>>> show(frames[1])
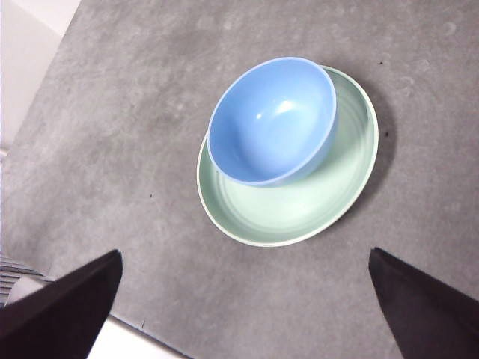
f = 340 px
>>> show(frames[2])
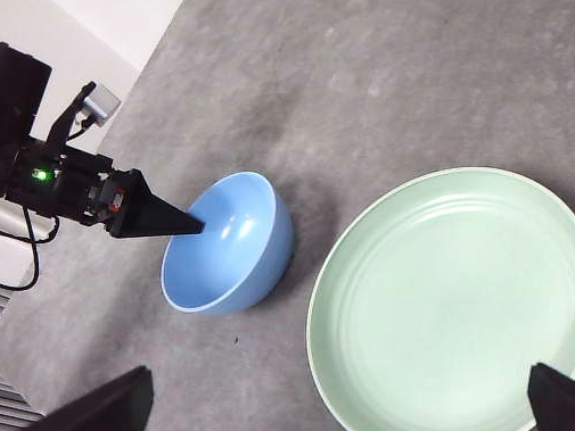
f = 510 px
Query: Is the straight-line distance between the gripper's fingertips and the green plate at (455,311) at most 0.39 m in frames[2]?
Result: yep
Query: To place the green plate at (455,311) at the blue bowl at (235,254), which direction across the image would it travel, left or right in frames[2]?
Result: left
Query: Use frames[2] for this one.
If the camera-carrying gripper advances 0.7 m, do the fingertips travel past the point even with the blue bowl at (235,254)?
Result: yep
